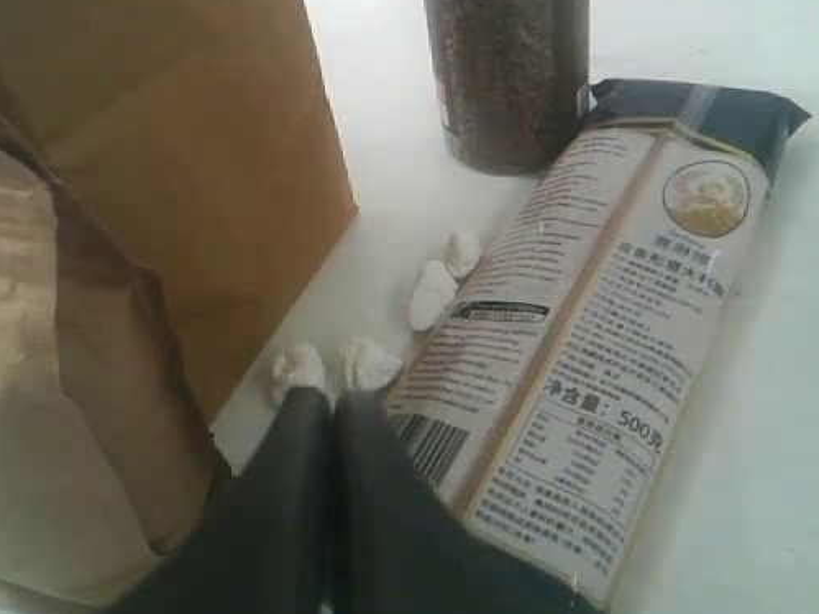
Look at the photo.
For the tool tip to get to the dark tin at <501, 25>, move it 0.076 meters to the right, 0.034 meters up and 0.258 meters forward.
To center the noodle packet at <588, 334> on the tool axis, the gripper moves 0.090 meters to the right and 0.057 meters down.
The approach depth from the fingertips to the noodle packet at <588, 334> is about 0.146 meters.
